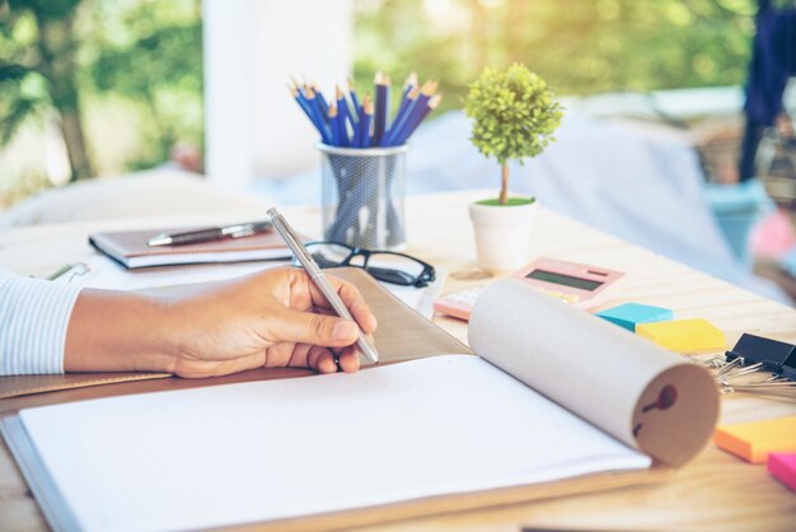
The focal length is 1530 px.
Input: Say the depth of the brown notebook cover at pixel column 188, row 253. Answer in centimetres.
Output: 136 cm
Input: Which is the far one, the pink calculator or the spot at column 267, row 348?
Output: the pink calculator
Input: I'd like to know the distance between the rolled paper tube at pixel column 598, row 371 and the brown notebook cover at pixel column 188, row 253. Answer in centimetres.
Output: 49 cm
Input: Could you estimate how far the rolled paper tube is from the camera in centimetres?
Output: 100 cm
